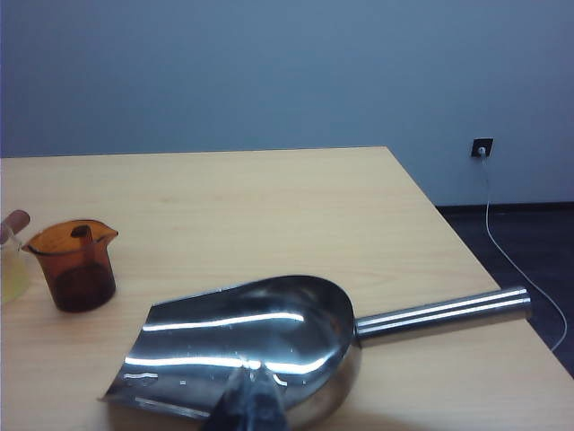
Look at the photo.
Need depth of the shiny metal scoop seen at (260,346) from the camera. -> Approximately 289 mm.
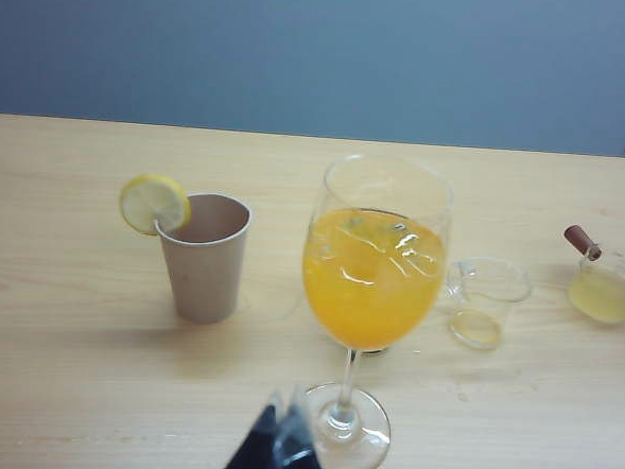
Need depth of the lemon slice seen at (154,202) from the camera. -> Approximately 379 mm.
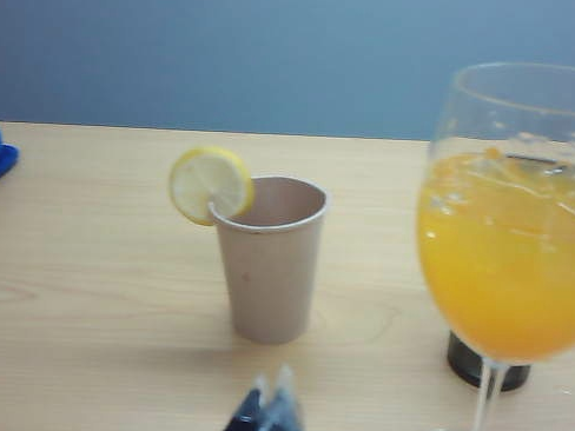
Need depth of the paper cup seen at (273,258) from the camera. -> Approximately 315 mm.
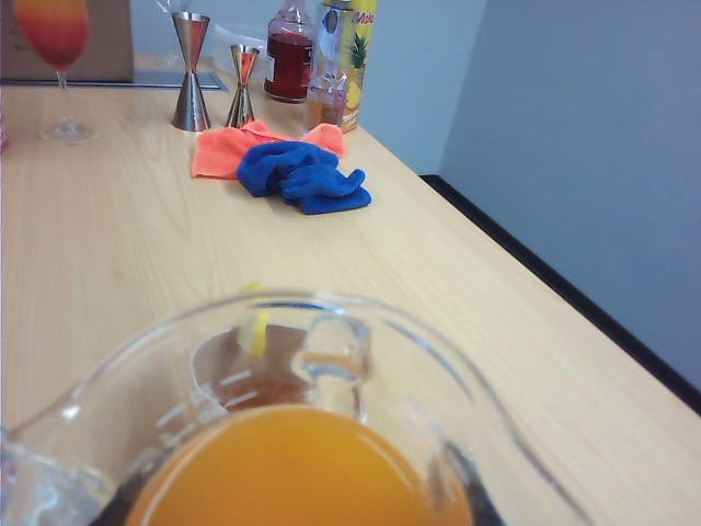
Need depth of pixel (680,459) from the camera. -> Approximately 411 mm.
